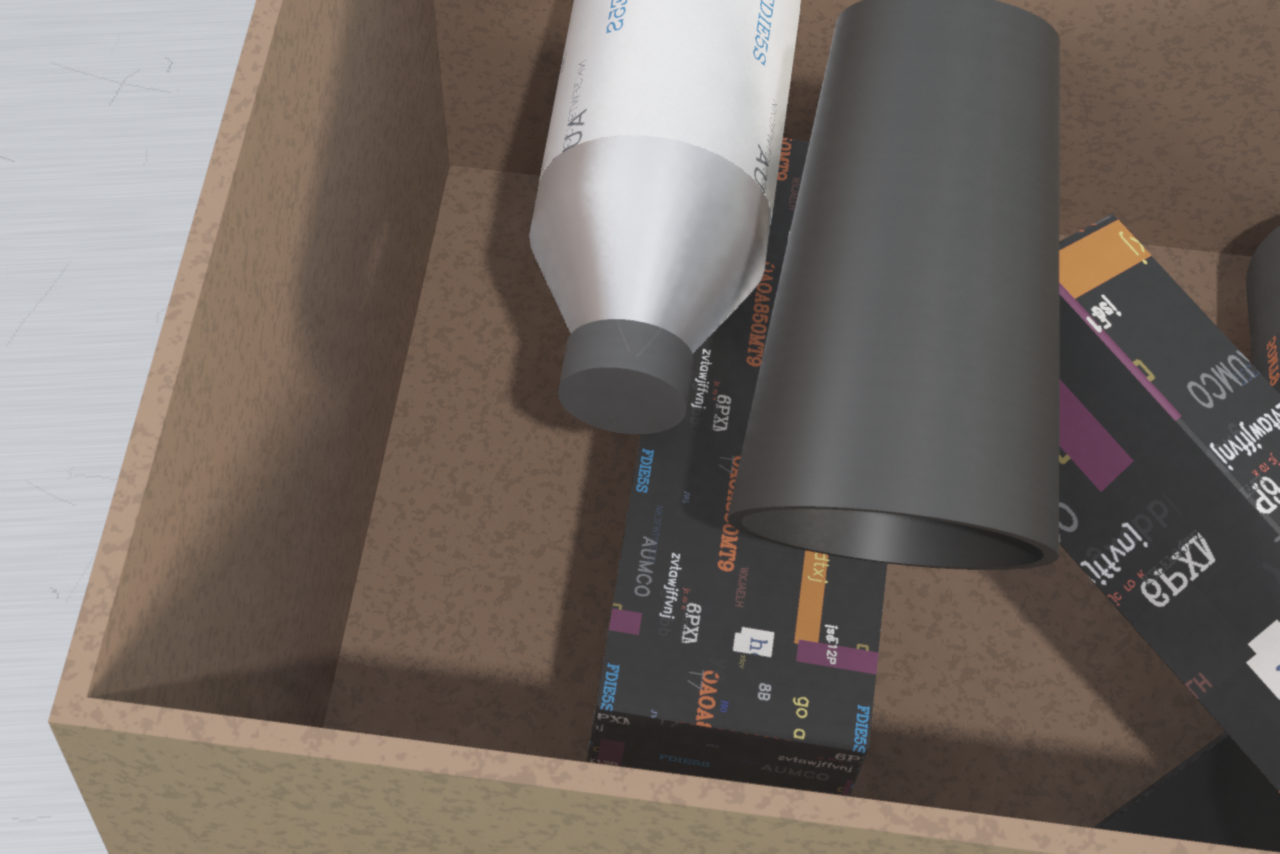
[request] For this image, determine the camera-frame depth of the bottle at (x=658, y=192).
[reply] about 577mm
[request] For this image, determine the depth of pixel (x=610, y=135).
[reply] about 586mm
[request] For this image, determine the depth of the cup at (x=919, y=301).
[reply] about 501mm
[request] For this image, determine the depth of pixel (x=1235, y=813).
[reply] about 655mm
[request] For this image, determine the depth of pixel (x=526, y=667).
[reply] about 691mm
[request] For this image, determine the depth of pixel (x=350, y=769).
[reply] about 443mm
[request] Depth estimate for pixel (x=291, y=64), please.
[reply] about 547mm
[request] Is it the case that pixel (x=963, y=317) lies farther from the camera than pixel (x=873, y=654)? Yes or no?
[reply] no
